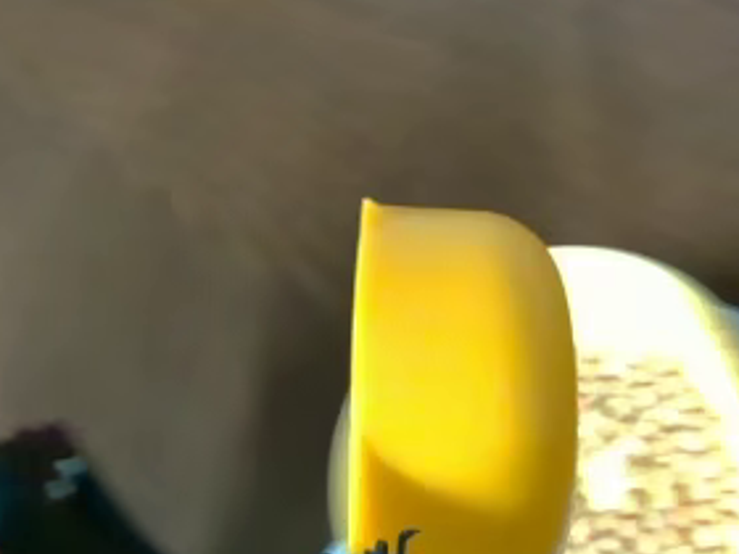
i need the depth for the surface at [204, 328]
428 mm
Say the depth of the point seen at [674, 486].
235 mm
what is distance of the point seen at [465, 404] to the camera
110 mm
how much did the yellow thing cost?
i can't tell its price from a photo.
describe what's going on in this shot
a smooth yellow object with some black marks near the bottom edge of the photo is in front of a pale, rounded container holding lots of small tan pieces. the background is a blurry brown surface, and there's a dark, out-of-focus shape in the lower left corner.
